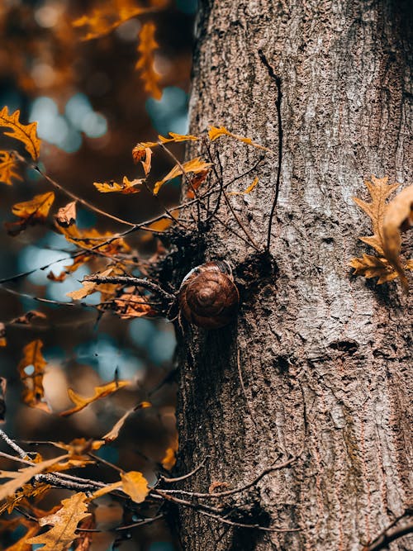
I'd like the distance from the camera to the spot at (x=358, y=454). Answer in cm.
45cm.
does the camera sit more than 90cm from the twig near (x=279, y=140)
No.
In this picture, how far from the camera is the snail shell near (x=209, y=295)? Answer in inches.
19in.
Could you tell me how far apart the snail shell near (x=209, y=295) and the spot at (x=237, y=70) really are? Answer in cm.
19cm.
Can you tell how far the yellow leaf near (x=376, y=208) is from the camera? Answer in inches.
19in.
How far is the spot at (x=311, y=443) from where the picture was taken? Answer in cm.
46cm.
